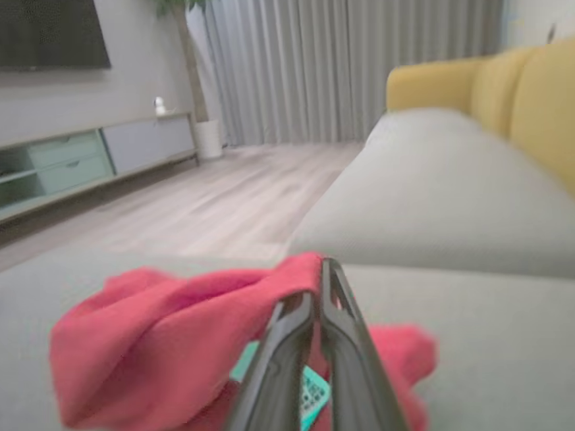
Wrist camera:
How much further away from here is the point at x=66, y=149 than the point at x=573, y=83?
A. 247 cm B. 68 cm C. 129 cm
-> C
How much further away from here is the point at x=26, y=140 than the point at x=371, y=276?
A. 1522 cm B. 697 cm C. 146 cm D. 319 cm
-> C
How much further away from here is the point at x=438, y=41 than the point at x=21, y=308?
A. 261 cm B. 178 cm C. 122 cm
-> A
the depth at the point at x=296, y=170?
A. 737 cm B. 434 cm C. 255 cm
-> C
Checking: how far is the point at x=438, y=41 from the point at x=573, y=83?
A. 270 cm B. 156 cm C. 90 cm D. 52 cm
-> A
